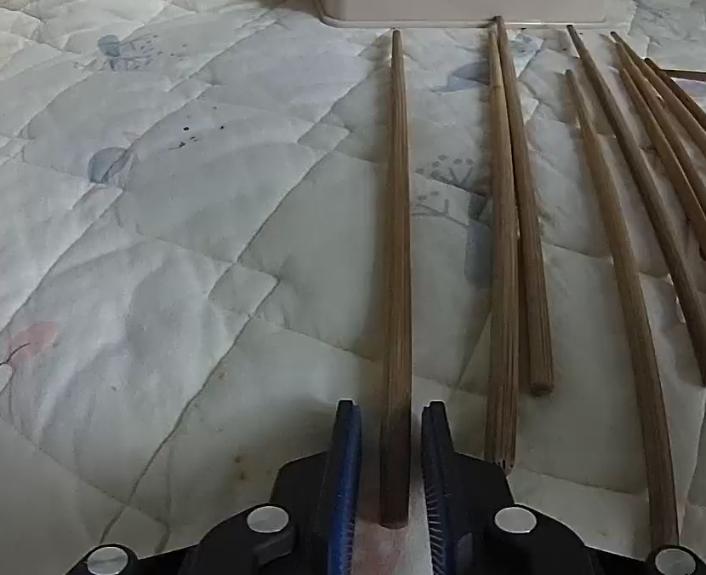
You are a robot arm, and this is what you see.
sensor-to-point at (416, 134) distance: 0.20 m
relative depth the point at (243, 31) wrt the quilted mat at (133, 211): 0.09 m
the point at (122, 185) ↔ the quilted mat at (133, 211) distance: 0.02 m
far object the point at (122, 185) vs the point at (703, 330): the point at (122, 185)
